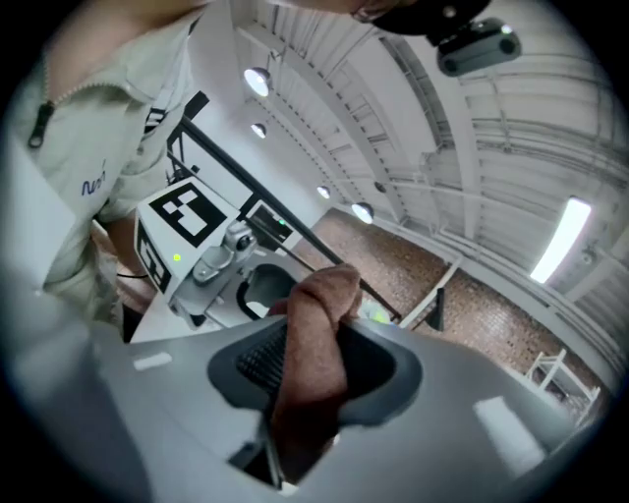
Estimate depth: the spot at (405,170). Use cm. Just the number. 243
Along the viewing direction, how far away is the spot at (309,169), in cm? Just the number. 588
What's the camera's distance to the cloth at (310,360), in cm? Just the number. 7
Give me the direct distance from the spot at (400,305) to the cloth at (310,360). Use cm. Just the number. 320
